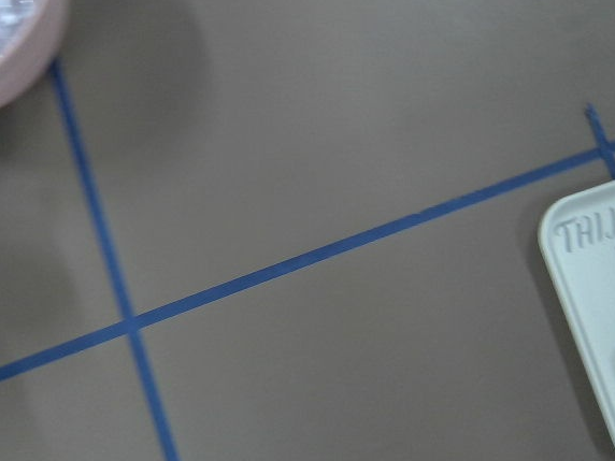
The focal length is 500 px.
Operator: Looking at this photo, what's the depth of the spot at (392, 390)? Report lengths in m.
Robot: 0.342 meters
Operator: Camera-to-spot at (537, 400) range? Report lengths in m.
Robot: 0.351 meters
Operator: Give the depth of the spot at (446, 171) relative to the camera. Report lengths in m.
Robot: 0.364 meters
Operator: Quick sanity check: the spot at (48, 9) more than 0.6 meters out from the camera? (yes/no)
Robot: No
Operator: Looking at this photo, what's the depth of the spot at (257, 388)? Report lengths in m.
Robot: 0.333 meters
